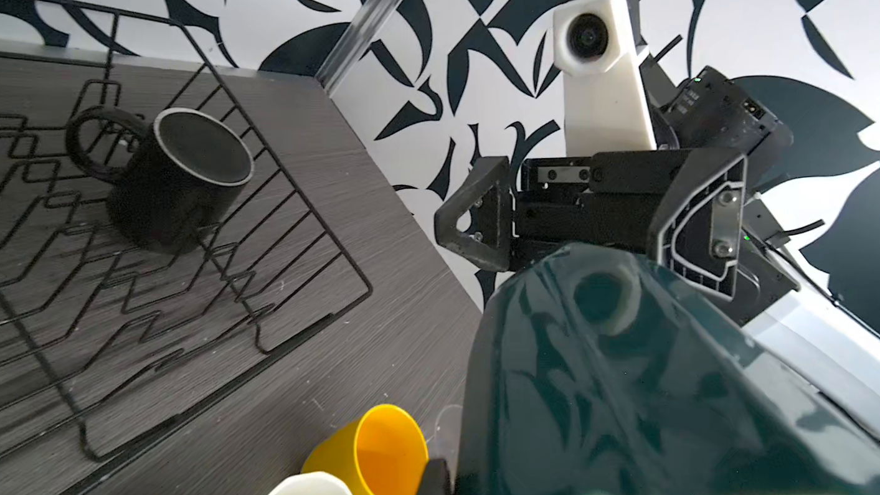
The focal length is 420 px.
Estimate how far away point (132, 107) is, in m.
0.483
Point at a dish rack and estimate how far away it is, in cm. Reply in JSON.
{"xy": [20, 322], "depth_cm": 29.0}
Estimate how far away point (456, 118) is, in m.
0.816
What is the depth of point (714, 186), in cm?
18.9
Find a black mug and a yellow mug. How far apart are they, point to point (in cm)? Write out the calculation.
Black mug: at (190, 166), depth: about 33.9 cm
Yellow mug: at (377, 454), depth: about 41.1 cm
Gap across the image: about 28.9 cm
Depth gap = 41.1 - 33.9 = 7.2 cm
Distance = sqrt(gap across the image^2 + depth gap^2) = sqrt(28.9^2 + 7.2^2) = 29.8 cm
